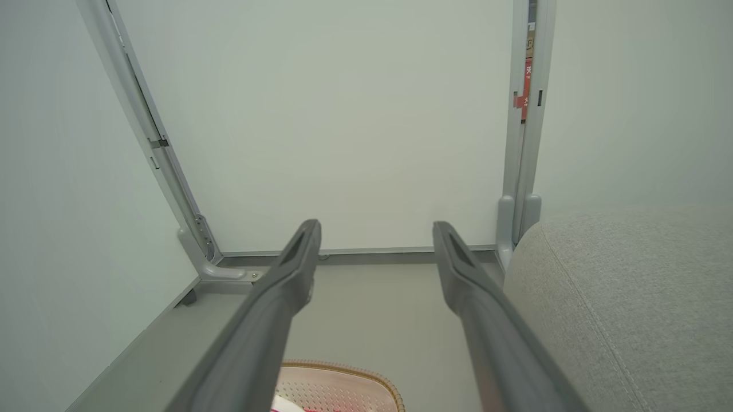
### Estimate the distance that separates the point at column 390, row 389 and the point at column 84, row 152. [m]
About 0.782 m

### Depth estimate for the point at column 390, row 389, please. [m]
About 0.418 m

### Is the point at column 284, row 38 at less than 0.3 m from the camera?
Nope

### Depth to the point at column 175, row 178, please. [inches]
About 33.9 in

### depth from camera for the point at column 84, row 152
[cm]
About 59.0 cm

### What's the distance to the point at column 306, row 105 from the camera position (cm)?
About 73.1 cm

